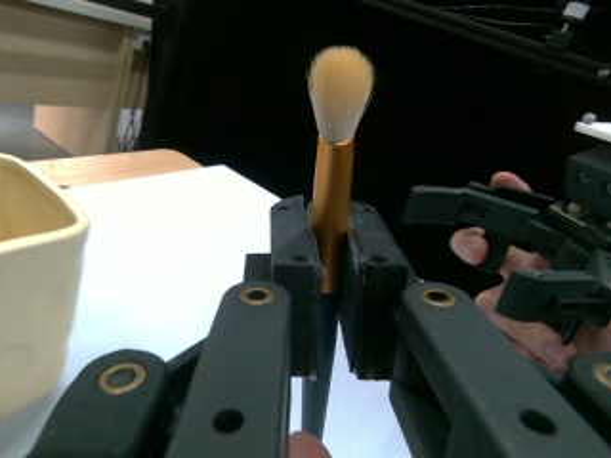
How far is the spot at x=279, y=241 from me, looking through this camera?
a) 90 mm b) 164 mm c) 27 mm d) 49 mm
a
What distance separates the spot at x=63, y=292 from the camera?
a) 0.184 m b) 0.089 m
a
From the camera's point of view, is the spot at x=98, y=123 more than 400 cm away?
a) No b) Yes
a
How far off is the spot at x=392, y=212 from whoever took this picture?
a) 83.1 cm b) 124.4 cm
b
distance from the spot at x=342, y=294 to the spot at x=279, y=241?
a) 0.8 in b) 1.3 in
a
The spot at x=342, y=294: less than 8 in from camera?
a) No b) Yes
b
